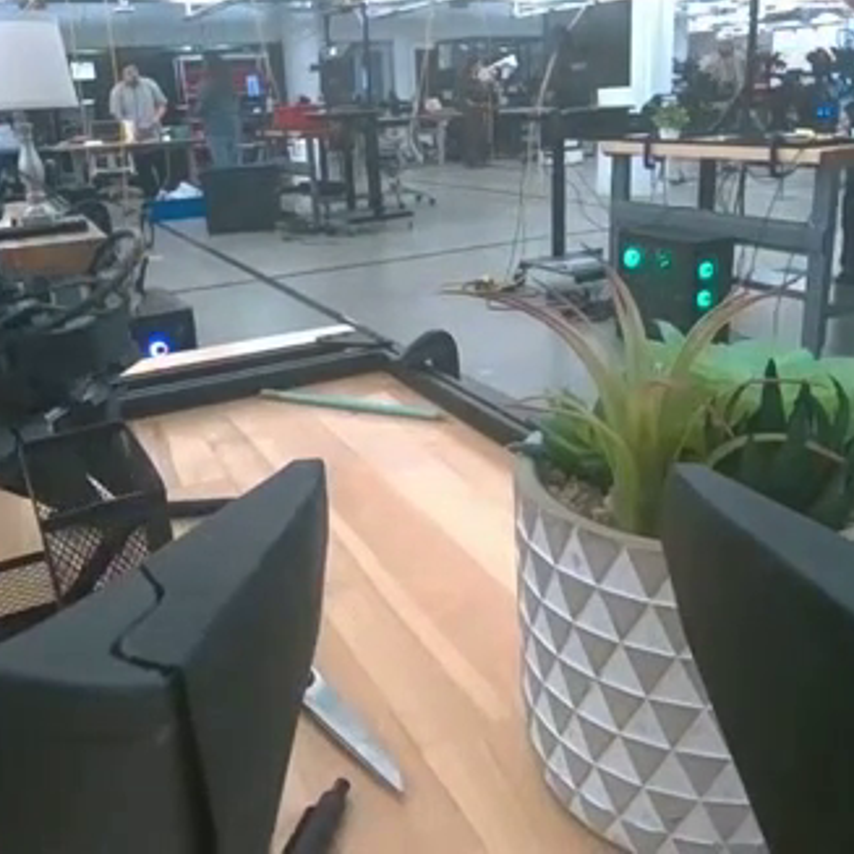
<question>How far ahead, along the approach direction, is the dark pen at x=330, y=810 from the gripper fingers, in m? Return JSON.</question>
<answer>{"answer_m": 0.137}</answer>
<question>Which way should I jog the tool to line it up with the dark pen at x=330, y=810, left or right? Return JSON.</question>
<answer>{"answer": "left"}</answer>
